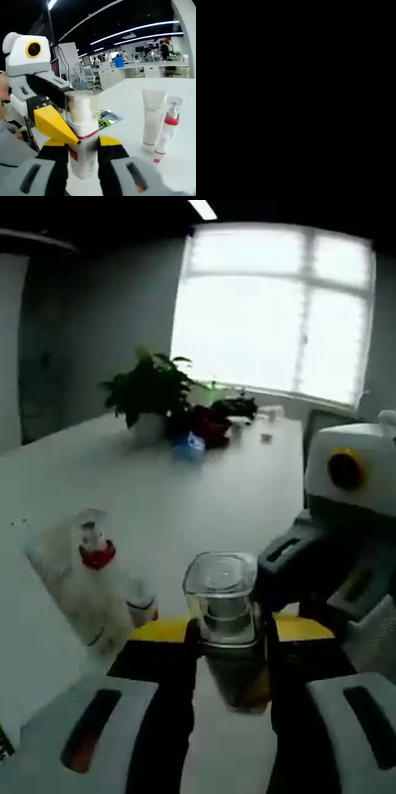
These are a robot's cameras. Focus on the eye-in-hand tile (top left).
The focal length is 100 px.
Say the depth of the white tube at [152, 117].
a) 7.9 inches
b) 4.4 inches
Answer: a
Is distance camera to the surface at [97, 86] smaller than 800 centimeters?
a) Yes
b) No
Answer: a
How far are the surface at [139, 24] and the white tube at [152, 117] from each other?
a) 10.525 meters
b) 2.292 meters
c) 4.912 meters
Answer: c
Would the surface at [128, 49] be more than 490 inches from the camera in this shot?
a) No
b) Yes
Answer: a
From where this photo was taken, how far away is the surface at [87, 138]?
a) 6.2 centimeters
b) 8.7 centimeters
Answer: b
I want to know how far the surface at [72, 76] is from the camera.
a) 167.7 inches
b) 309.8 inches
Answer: a
